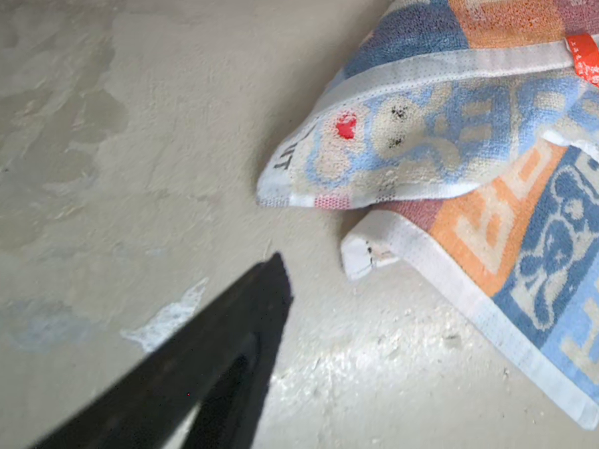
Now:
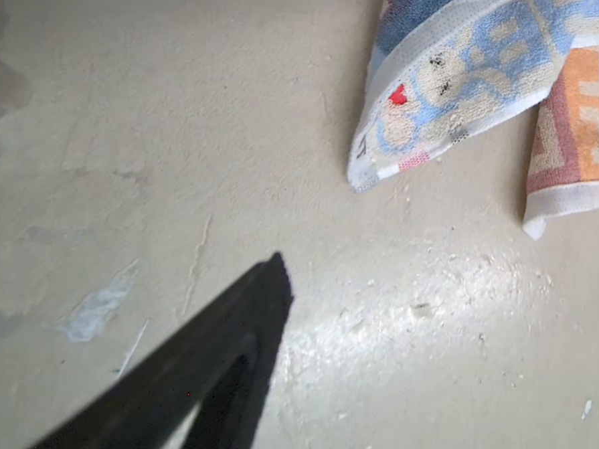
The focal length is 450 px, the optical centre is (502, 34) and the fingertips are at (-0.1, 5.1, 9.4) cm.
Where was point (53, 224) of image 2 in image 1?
[137, 240]
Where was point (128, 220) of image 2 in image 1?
[200, 240]
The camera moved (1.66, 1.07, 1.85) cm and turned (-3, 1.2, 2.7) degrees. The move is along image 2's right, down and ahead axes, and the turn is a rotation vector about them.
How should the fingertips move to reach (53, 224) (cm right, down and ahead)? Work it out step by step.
In image 1: (137, 240)
Lens distortion: small
Corrected for the turn = (137, 240) rotated by (3, -1.2, -2.7) degrees = (139, 232)
Shift in x = 139 − 53 = 86 px
Pixels from centre = 139 − 502 = -363 px
Depth = (focal length × move right − pixels from centre × move ahead) / shift = (450 × 1.66 − (-363) × 1.85) / 86 = (747 − (-671.55)) / 86 = 1418.55 / 86 = 16.5 cm
Right of the camera ≈ -16.5 cm
Down from the camera ≈ 6.6 cm
From the fingertips = (right, down, depth) − fingertips = (-16.5, 6.6, 16.5) − (-0.1, 5.1, 9.4) = (-16.4, 1.5, 7.1) cm
Would the fingertips close on that exact spot? no
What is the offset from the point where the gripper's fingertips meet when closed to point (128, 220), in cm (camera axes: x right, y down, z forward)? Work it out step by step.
In image 1: (200, 240)
Lens distortion: small
Corrected for the turn = (200, 240) rotated by (3, -1.2, -2.7) degrees = (203, 229)
Shift in x = 203 − 128 = 75 px
Pixels from centre = 203 − 502 = -299 px
Depth = (focal length × move right − pixels from centre × move ahead) / shift = (450 × 1.66 − (-299) × 1.85) / 75 = (747 − (-553.15)) / 75 = 1300.15 / 75 = 17.3 cm
Right of the camera ≈ -14.4 cm
Down from the camera ≈ 6.7 cm
From the fingertips = (right, down, depth) − fingertips = (-14.4, 6.7, 17.3) − (-0.1, 5.1, 9.4) = (-14.3, 1.6, 7.9) cm
Would the fingertips close on that exact spot? no
